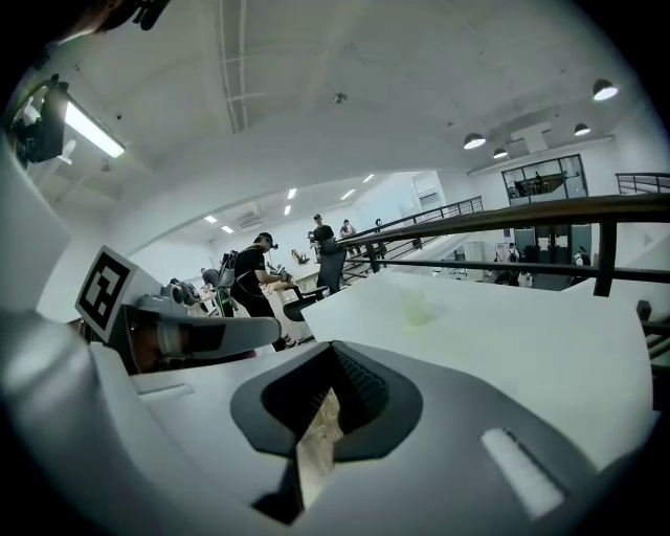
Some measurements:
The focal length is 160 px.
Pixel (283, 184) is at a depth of 8 ft.
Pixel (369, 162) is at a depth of 9 ft.
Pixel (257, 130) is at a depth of 6 ft.
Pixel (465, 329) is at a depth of 1 ft.
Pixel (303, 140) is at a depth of 7 ft.
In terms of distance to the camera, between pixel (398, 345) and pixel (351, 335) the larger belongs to pixel (351, 335).
